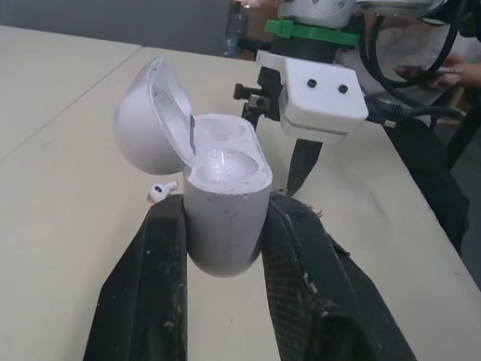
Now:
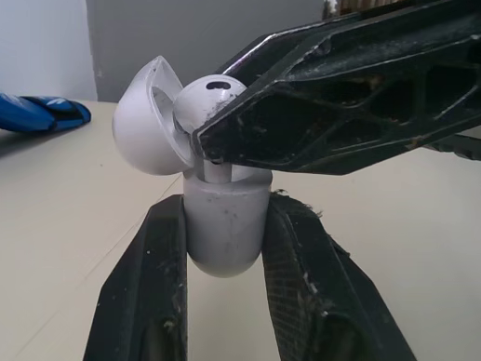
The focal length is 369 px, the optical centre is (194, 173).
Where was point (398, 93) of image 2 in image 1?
moved
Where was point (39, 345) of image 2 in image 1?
out of view
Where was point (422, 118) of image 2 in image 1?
moved
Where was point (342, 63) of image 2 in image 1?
moved
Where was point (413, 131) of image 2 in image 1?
moved
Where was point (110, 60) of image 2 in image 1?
out of view
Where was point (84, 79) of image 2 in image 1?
out of view
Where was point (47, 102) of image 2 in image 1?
out of view
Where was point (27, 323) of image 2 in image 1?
out of view
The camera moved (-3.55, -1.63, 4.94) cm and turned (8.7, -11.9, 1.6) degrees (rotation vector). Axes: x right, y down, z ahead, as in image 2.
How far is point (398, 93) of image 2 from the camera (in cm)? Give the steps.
Match in image 1: it moved, so can't triangulate
Depth by eye ~ 6.4 cm
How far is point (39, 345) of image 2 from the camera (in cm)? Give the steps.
Match in image 1: out of view, so can't triangulate
Depth by eye ~ 21.4 cm
